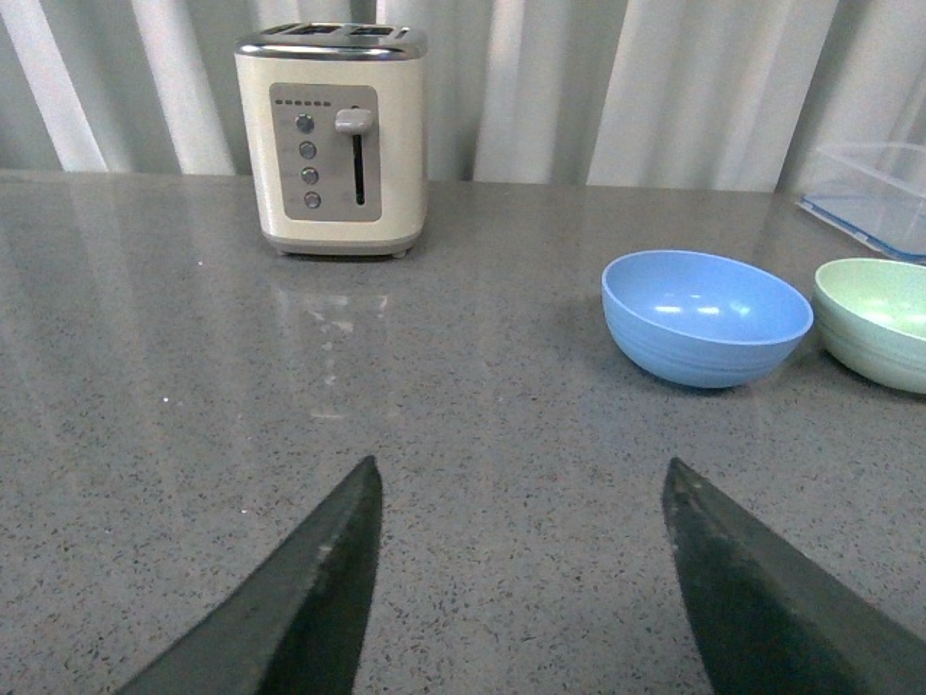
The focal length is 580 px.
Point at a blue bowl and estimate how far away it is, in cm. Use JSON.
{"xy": [702, 319], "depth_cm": 42.4}
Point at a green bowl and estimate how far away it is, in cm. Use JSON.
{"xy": [870, 300], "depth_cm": 44.1}
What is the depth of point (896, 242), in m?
0.58
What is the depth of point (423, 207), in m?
0.53
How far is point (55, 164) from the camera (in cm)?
75.6
